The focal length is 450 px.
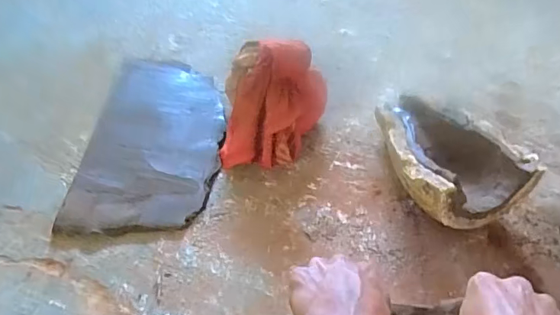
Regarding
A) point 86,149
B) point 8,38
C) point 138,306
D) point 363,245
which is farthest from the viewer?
point 8,38

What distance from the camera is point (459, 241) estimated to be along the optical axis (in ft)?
2.106

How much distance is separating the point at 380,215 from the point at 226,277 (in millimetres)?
238

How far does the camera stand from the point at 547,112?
2.680 ft

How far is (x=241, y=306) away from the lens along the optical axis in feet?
1.873

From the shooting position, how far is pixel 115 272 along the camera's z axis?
58.9cm

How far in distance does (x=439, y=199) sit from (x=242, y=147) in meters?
0.291

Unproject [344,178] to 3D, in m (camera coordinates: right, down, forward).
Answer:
(0.100, 0.032, 0.699)

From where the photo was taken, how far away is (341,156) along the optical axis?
0.726 meters

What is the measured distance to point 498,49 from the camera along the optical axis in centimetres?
92.5

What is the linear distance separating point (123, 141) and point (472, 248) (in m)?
0.543

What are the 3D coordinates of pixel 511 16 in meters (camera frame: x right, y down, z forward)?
(0.516, -0.314, 1.007)

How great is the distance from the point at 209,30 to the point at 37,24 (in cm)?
32.8

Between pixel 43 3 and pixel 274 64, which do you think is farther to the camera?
pixel 43 3

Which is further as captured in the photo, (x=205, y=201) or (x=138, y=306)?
(x=205, y=201)

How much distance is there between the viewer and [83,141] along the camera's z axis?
2.318 feet

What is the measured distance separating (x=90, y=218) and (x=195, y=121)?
22.3cm

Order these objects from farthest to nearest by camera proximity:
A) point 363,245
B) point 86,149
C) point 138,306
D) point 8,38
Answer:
point 8,38 → point 86,149 → point 363,245 → point 138,306

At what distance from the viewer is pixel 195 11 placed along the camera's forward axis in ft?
3.106

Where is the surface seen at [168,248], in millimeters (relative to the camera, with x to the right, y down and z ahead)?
(-151, 123, 611)

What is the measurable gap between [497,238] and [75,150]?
25.17 inches

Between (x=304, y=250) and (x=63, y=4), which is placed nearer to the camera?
(x=304, y=250)

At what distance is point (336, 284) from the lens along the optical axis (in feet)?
1.289
